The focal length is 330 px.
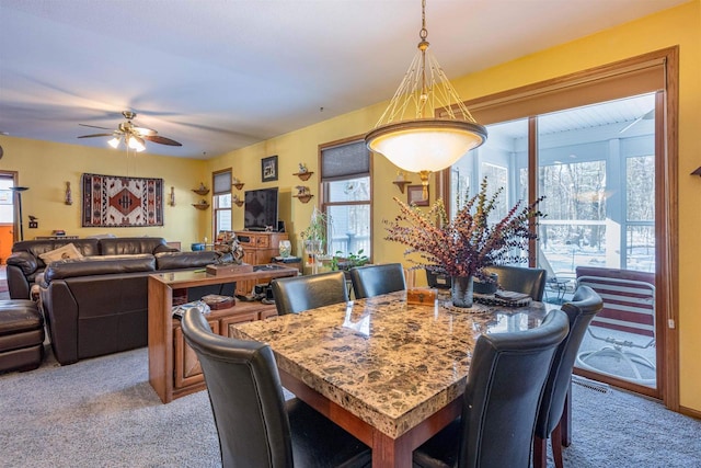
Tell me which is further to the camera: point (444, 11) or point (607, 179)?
point (607, 179)

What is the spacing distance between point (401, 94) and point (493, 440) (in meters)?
3.72

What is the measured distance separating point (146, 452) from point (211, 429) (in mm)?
353

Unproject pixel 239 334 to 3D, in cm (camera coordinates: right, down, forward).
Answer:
(-47, 42, 141)

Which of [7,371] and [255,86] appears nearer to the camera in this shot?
[7,371]

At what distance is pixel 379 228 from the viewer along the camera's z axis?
433 cm

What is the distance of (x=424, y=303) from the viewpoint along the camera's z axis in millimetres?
1870

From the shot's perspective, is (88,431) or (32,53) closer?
(88,431)

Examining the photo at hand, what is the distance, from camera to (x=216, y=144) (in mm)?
6641

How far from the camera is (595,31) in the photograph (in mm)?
2604

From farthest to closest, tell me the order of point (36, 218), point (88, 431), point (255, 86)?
point (36, 218)
point (255, 86)
point (88, 431)

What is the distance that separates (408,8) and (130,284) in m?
3.25

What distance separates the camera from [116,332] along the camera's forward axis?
10.3 feet

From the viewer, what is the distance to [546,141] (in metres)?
3.11

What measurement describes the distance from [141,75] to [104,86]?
0.62 meters

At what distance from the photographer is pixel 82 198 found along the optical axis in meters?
6.92

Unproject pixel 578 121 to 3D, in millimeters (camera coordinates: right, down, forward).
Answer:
(1998, -987, 2930)

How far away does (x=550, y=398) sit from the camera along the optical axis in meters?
1.41

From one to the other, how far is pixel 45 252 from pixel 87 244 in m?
0.54

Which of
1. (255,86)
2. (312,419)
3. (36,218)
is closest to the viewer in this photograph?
(312,419)

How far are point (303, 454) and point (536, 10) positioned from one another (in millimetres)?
2995

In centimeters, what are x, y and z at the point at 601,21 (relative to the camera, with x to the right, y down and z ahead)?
(186, -157, 247)

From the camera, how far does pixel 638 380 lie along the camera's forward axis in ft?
8.45
